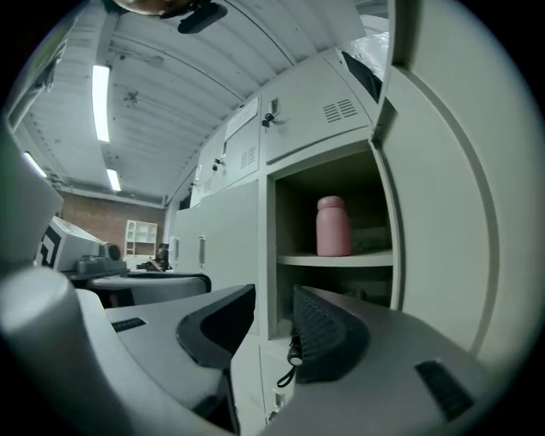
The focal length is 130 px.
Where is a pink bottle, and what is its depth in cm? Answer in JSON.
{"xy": [334, 226], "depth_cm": 26.1}
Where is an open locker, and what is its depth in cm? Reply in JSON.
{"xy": [328, 260], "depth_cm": 25.3}
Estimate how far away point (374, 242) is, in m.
0.46
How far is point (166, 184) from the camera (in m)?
2.75
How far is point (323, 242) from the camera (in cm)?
27.1
